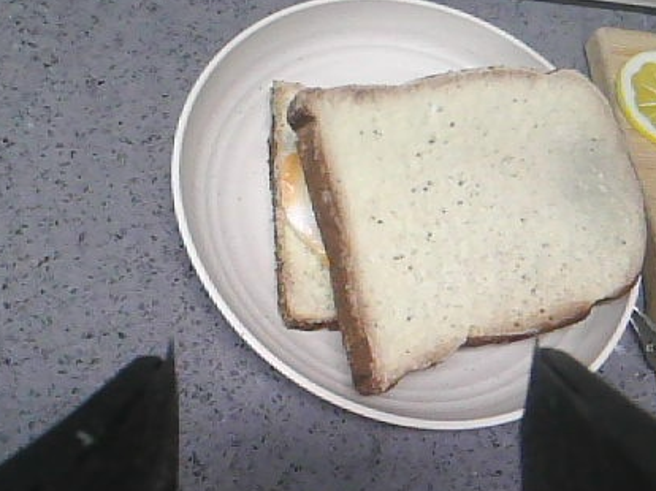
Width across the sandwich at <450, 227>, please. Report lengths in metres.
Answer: roughly 0.106 metres
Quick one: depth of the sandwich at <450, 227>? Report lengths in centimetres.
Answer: The depth is 29.5 centimetres.
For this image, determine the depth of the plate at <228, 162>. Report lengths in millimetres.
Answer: Maybe 327 millimetres.
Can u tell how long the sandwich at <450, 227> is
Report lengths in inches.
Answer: It's about 6.2 inches long.
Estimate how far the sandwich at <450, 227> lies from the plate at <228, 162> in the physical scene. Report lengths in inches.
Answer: 3.9 inches or so.
